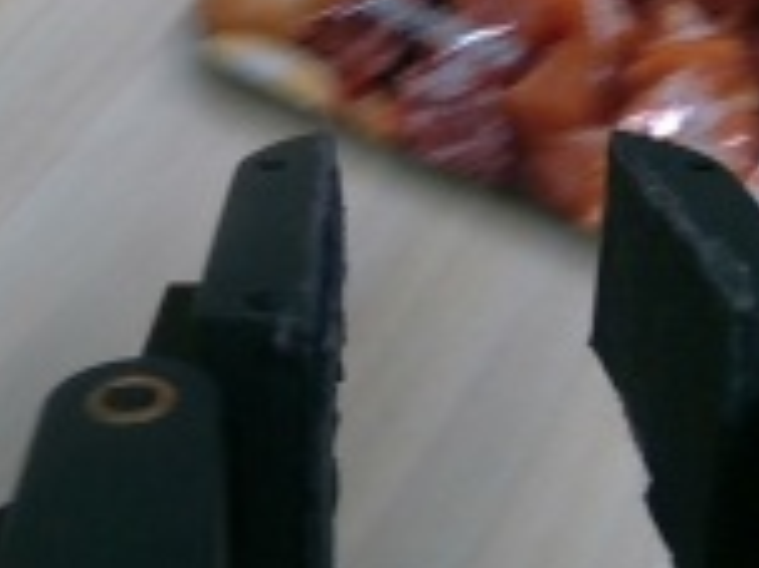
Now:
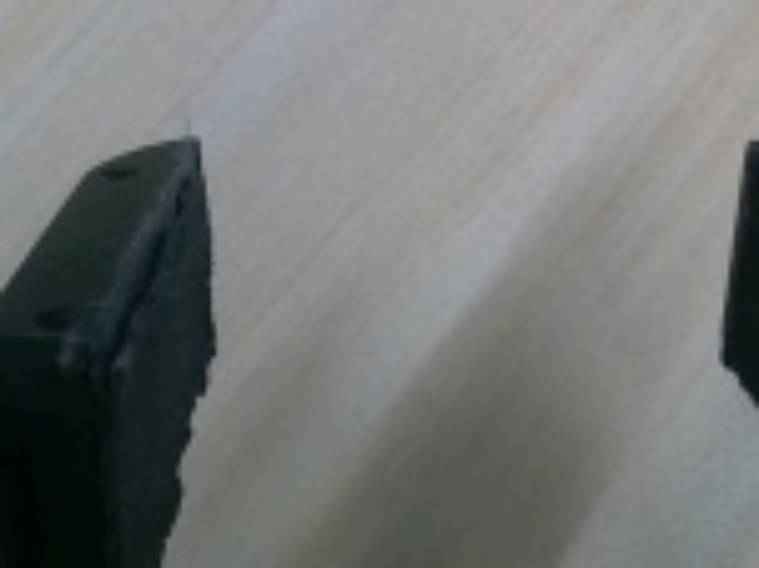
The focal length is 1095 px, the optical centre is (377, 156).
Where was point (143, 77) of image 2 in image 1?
out of view
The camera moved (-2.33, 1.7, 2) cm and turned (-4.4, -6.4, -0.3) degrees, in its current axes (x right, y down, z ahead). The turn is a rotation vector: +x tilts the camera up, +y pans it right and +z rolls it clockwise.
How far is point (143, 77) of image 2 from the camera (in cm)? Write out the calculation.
Same point in image 1: out of view, so can't triangulate
Depth ≈ 14.1 cm
